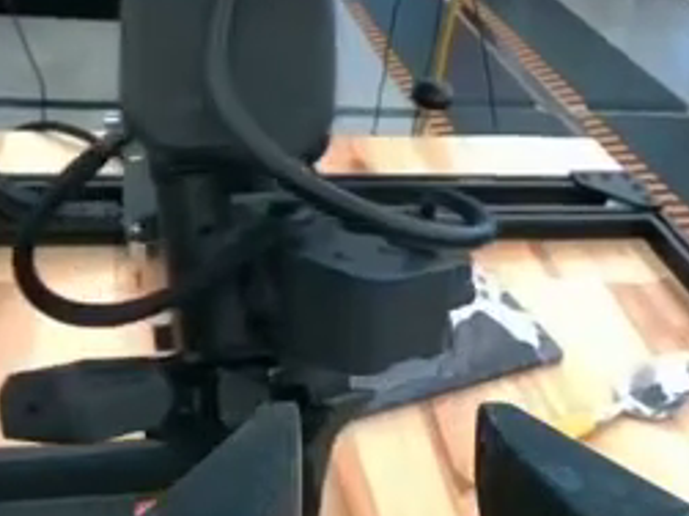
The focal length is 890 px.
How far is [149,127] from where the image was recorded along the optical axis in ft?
0.813

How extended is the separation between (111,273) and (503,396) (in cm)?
27.7

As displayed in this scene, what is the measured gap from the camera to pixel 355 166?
2.514 ft

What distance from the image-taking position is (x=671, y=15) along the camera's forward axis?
3917mm

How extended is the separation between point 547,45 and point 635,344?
303.5 cm

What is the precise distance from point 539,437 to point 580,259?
2.052 feet

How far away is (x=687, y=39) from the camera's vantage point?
3705 millimetres

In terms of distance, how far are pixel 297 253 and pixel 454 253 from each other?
0.051 m

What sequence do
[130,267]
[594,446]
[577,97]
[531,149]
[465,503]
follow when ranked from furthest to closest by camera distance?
[577,97]
[531,149]
[130,267]
[594,446]
[465,503]

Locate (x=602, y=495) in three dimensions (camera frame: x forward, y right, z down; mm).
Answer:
(80, 23, 21)

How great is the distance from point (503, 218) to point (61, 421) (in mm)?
503

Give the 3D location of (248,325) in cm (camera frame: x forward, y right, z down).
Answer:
(29.2, -3.2, 2.2)

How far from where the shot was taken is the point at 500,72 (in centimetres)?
317.6

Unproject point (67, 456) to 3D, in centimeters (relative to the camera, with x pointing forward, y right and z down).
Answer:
(44.3, -14.1, 10.1)

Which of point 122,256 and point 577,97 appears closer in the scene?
point 122,256

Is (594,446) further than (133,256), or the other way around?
(133,256)

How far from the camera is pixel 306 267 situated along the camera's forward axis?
0.904ft

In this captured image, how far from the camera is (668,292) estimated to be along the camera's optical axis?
2.210ft

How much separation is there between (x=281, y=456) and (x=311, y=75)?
0.586 ft

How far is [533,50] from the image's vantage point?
339.1cm

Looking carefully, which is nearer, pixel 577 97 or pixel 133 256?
pixel 133 256

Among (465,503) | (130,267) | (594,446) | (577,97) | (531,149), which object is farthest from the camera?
(577,97)

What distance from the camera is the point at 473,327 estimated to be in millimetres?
599
